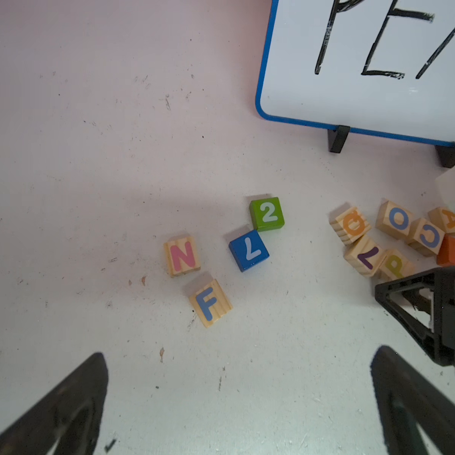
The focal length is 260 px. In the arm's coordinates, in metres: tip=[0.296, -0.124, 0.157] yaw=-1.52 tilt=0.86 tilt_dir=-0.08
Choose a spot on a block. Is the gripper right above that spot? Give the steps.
Block: pixel (249, 251)
Where the gripper would land: (204, 347)
Error right in the picture ~ 0.040 m
Error up in the picture ~ 0.079 m
Picture right, in the arm's axes = (cos(yaw), sin(yaw)) = (cos(-1.52), sin(-1.52)) = (0.051, -0.999)
Picture up, in the arm's axes = (-sin(yaw), cos(yaw)) = (0.999, 0.051)
Move = error right * picture right + error up * picture up = 0.040 * (0.051, -0.999) + 0.079 * (0.999, 0.051) = (0.081, -0.036) m
New position = tip + move = (0.296, -0.124) + (0.081, -0.036) = (0.377, -0.160) m
Distance to move = sqrt(0.081**2 + (-0.036)**2) = 0.089 m
Lined up (within 0.02 m)? 0.089 >= 0.02, so no
